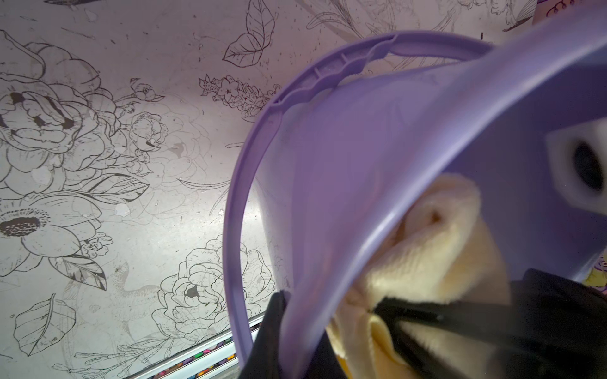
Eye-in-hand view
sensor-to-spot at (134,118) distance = 0.185 meters
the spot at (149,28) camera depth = 0.175 meters
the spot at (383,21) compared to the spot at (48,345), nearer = The spot at (48,345)
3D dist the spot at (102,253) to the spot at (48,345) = 0.097 meters
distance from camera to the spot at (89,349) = 0.215 meters
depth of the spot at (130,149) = 0.189 meters
